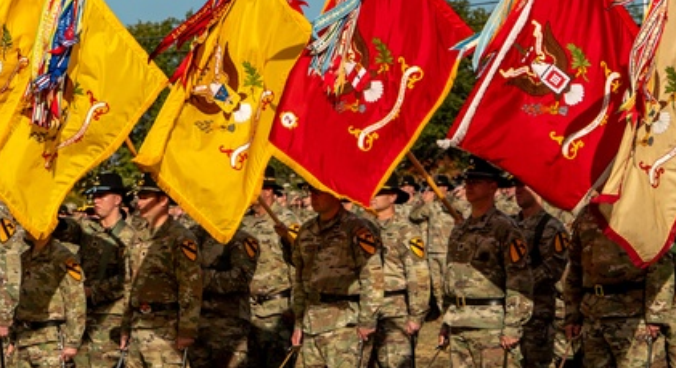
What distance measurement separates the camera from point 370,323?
14452mm

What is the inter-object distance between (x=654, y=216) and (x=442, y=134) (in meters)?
48.7

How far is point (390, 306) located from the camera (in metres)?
16.6

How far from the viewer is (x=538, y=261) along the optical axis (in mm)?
14631

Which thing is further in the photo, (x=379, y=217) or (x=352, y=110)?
(x=379, y=217)

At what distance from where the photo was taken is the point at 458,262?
14.2m

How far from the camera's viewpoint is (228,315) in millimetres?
15705

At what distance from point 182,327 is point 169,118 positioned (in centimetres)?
170

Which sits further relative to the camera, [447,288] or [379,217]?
[379,217]

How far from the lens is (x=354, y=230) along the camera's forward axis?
14.6m

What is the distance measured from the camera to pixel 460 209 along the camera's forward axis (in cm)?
2499

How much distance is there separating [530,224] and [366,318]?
4.77 ft

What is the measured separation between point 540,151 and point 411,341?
11.9 ft

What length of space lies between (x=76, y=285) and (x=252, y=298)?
4.91ft

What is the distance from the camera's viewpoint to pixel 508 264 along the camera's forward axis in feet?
46.0

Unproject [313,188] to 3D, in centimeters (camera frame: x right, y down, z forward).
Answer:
(-19, 4, 1492)

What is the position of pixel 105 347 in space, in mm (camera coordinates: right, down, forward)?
(-1972, 1388, 16183)

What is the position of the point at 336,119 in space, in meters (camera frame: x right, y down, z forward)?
(-0.01, -0.47, 14.16)

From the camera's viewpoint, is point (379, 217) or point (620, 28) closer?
point (620, 28)

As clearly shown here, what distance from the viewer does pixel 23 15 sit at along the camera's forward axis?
1597 cm

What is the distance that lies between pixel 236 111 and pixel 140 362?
89.6 inches
